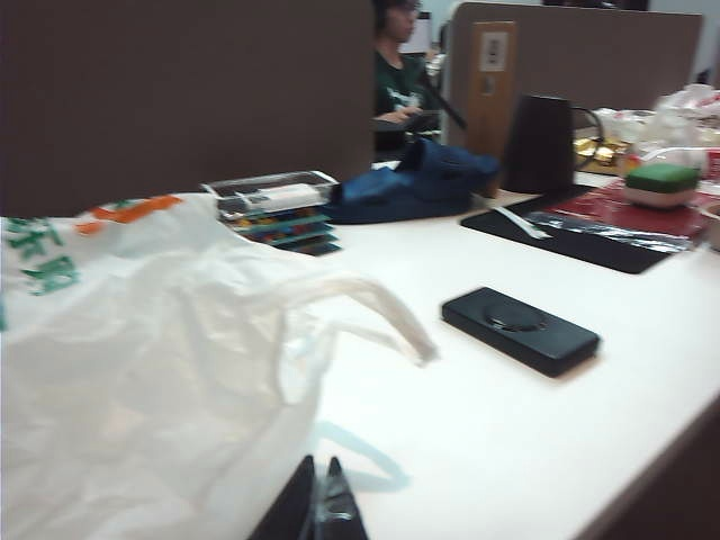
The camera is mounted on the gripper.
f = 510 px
How far must the jaws travel forward to reach the level of the power bank? -> About 11.5 inches.
I need to line up with the power bank. How far sideways? -> Right 6.2 inches.
